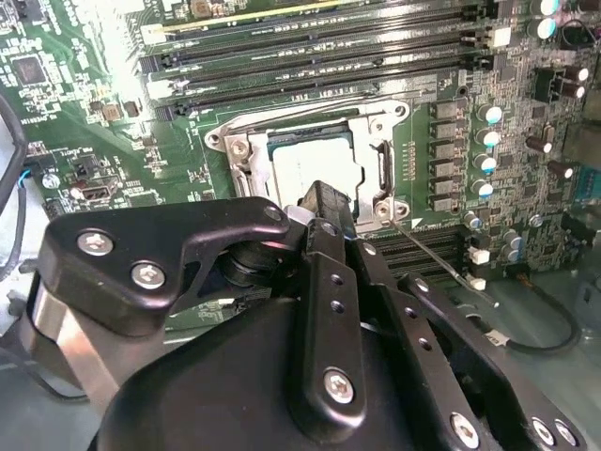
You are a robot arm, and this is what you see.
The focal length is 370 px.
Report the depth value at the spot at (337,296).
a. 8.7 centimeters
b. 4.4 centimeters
a. 8.7 centimeters
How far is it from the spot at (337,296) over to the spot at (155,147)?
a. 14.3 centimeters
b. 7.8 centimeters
a. 14.3 centimeters
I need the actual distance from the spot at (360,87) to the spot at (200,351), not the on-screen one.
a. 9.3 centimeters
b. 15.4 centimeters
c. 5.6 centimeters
b. 15.4 centimeters
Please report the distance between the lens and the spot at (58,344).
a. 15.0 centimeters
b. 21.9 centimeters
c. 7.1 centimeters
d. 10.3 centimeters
c. 7.1 centimeters
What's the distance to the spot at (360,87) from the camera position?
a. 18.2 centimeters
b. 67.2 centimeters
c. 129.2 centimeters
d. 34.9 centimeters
a. 18.2 centimeters
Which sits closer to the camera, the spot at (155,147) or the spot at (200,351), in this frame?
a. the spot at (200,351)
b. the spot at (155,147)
a. the spot at (200,351)
